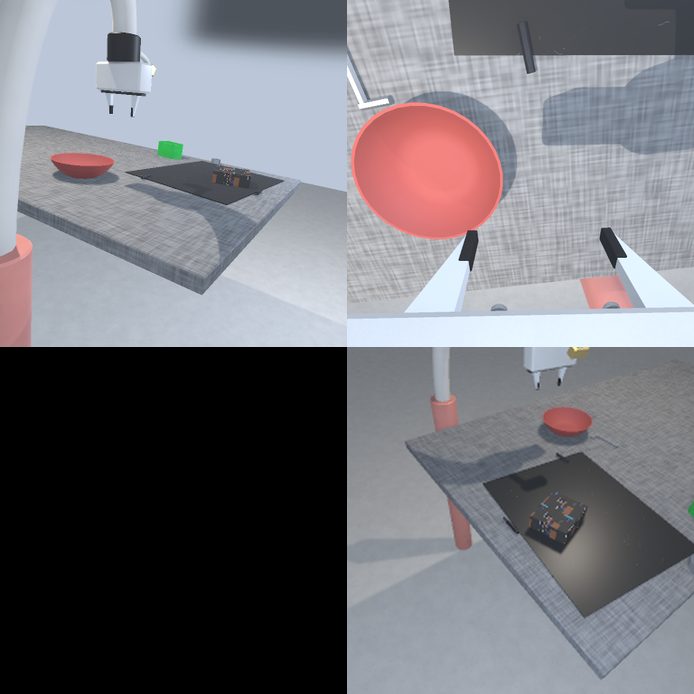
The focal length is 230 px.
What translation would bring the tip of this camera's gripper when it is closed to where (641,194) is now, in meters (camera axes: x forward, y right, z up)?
(0.184, 0.155, 0.005)

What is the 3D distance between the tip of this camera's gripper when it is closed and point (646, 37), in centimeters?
23.9

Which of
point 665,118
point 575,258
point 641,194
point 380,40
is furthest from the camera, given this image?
point 575,258

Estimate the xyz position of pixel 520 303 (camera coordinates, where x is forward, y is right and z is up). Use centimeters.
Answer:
(151.2, -0.2, -87.1)

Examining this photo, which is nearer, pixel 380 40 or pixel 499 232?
pixel 380 40

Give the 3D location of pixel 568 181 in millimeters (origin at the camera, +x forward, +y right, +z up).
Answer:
(297, 63, -10)

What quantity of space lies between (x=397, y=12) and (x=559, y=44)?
0.537 feet

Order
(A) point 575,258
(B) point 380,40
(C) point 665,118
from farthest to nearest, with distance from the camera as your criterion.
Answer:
(A) point 575,258
(C) point 665,118
(B) point 380,40

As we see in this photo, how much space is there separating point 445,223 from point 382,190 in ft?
0.274

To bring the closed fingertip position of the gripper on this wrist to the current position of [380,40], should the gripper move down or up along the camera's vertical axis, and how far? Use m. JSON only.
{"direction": "up", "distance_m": 0.170}

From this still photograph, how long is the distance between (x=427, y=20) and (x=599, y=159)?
9.60 inches

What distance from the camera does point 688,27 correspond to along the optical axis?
0.758 ft

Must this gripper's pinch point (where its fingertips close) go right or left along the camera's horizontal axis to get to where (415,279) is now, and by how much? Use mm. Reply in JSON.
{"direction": "left", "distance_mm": 176}

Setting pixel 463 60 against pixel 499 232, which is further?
pixel 499 232

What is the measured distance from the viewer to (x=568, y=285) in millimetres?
1460

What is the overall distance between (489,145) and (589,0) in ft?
0.563

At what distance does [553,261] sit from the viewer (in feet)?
1.147

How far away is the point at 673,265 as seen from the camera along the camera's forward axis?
0.359 metres

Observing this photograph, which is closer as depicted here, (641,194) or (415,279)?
(641,194)

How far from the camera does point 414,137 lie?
0.866ft

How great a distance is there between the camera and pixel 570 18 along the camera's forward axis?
0.740 ft

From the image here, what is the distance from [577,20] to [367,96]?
0.240 meters

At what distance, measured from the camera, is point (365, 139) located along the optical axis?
0.763 ft

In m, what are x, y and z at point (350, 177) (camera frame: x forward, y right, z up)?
(0.287, -0.217, -0.005)

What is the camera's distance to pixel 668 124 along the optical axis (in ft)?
0.893

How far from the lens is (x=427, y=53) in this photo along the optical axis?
0.236 m

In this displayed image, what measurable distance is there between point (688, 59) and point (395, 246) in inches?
17.35
